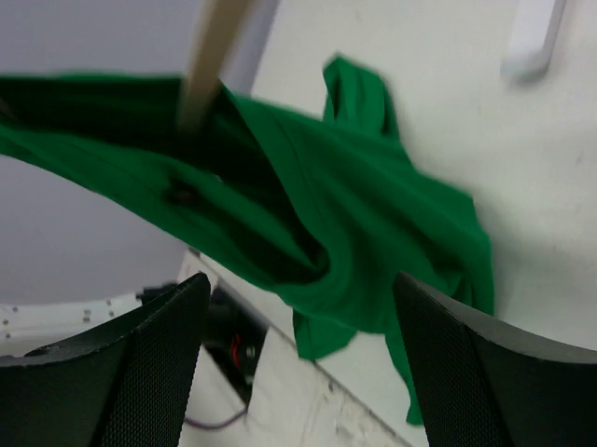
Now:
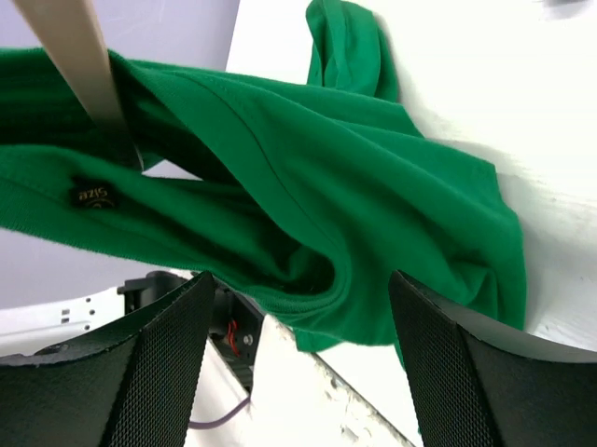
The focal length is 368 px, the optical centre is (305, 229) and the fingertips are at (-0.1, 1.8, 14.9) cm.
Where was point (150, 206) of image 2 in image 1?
[221, 207]
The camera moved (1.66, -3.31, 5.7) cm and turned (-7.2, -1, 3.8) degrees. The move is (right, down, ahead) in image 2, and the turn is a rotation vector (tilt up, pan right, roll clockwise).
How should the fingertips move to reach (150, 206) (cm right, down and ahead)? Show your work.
In image 1: (221, 207)
Lens distortion: small
With the camera's turn undone = (221, 207) rotated by (7.2, 1, -3.8) degrees = (224, 166)
Parallax in x = 224 − 150 = 74 px
Pixels from centre = 224 − 305 = -81 px
Depth = (focal length × move right − pixels from centre × move ahead) / parallax = (368 × 1.66 − (-81) × 5.7) / 74 = (610.88 − (-461.7)) / 74 = 1072.58 / 74 = 14.5 cm
Right of the camera = (x − centre x) × depth / focal length = (150 − 305) × 14.5 / 368 = -6.1 cm
Down from the camera = (y − centre y) × depth / focal length = (206 − 229) × 14.5 / 368 = -0.9 cm
From the fingertips = (right, down, depth) − fingertips = (-6.1, -0.9, 14.5) − (-0.1, 1.8, 14.9) = (-6.0, -2.7, -0.4) cm
If I closed now, would that point be between the fingertips? no
